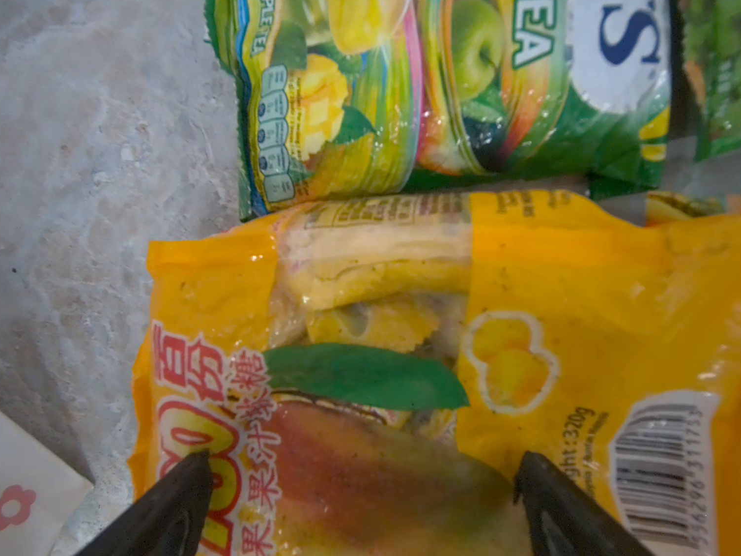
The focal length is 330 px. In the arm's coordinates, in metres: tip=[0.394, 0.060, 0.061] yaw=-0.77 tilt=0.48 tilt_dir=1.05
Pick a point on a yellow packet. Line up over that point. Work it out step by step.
Yellow packet: pixel (612, 333)
Where the gripper would land: (357, 473)
Gap right in the image: about 0.061 m
Gap up in the image: about 0.039 m
Image right, in the arm's axes = (cos(yaw), sin(yaw)) = (cos(-0.77), sin(-0.77)) = (0.718, -0.696)
Image up, in the arm's axes = (-sin(yaw), cos(yaw)) = (0.696, 0.718)
Move = gap right * image right + gap up * image up = 0.061 * (0.718, -0.696) + 0.039 * (0.696, 0.718) = (0.071, -0.014) m
Goal = tip + move = (0.394, 0.060) + (0.071, -0.014) = (0.465, 0.046) m
Length of the move = sqrt(0.071^2 + (-0.014)^2) = 0.072 m
Lined up already (within 0.02 m)? 0.072 >= 0.02, so no
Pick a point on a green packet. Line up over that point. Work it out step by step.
Green packet: pixel (415, 77)
Where the gripper would land: (357, 473)
Gap right in the image: about 0.017 m
Gap up in the image: about 0.108 m
Image right, in the arm's axes = (cos(yaw), sin(yaw)) = (cos(-0.77), sin(-0.77)) = (0.718, -0.696)
Image up, in the arm's axes = (-sin(yaw), cos(yaw)) = (0.696, 0.718)
Move = gap right * image right + gap up * image up = 0.017 * (0.718, -0.696) + 0.108 * (0.696, 0.718) = (0.087, 0.066) m
Goal = tip + move = (0.394, 0.060) + (0.087, 0.066) = (0.481, 0.126) m
Length of the move = sqrt(0.087^2 + 0.066^2) = 0.109 m
Lined up already (within 0.02 m)? 0.109 >= 0.02, so no
